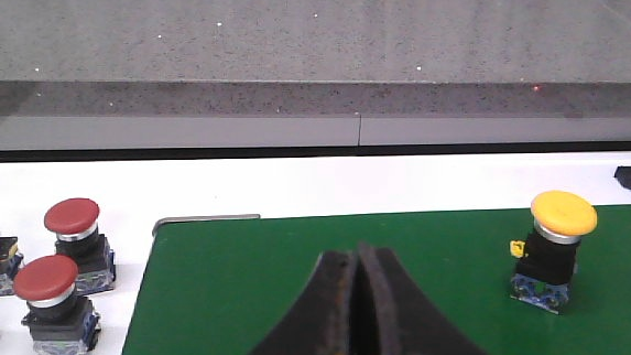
In a left-right flipped copy of this picture, which side would the red button at (45, 278) be on relative to the yellow button at (562, 212), left or right?
Right
A hand reaching in from which edge of the photo is less likely to knock the yellow button at (562, 212), right or left?
Left
